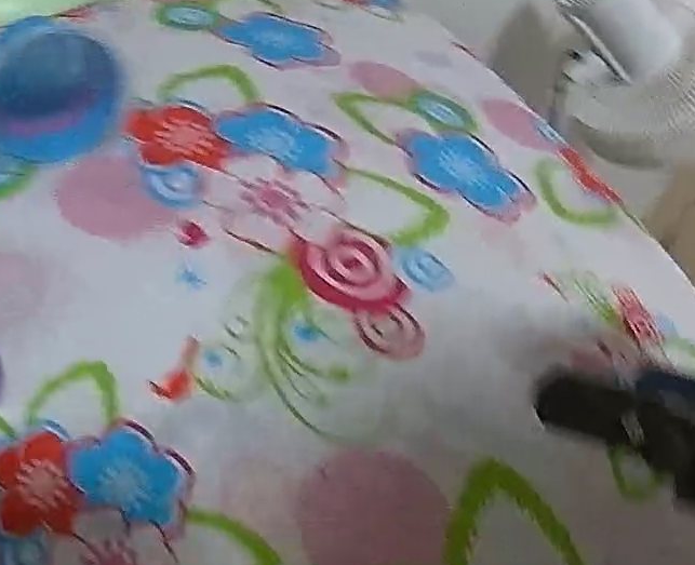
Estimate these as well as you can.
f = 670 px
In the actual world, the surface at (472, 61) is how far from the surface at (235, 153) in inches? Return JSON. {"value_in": 10.7}
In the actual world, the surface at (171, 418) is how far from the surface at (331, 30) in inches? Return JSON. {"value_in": 14.5}
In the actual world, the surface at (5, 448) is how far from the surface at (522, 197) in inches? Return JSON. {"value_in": 12.3}
